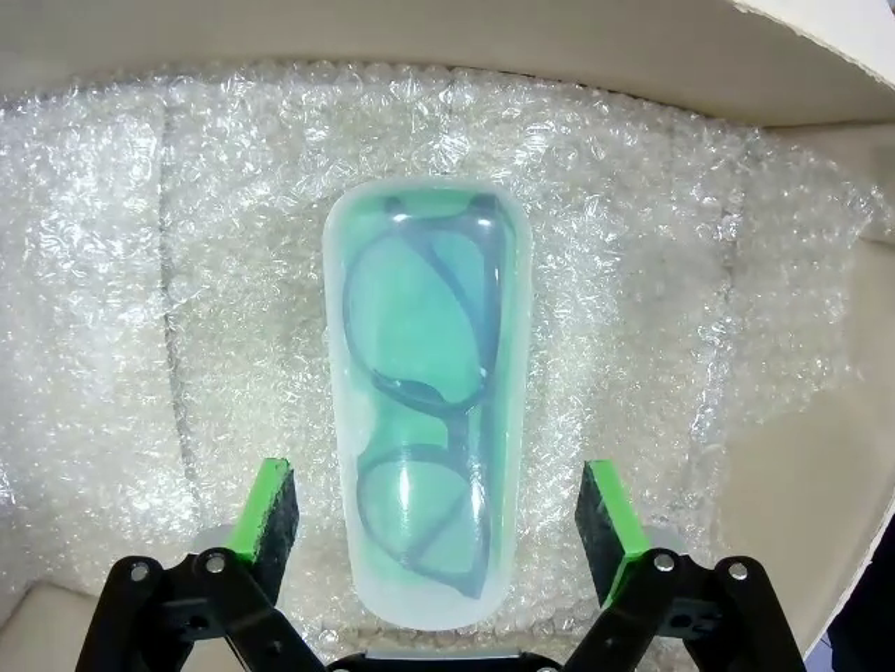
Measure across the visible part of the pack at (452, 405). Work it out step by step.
Physical size ≈ 6.4 cm
Endpoints: (333, 405), (523, 405)
Size in pixels = 523 − 333 = 190 px
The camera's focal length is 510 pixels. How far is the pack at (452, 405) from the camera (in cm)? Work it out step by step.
Distance from the camera = focal length × physical size / size in pixels = 510 × 6.4 / 190 = 17.2 cm
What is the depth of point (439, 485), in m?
0.17
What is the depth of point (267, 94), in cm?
14.6
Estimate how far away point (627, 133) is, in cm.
16.0
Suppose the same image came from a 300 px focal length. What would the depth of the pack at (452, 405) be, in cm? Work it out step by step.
Distance from the camera = focal length × physical size / size in pixels = 300 × 6.4 / 190 = 10.1 cm
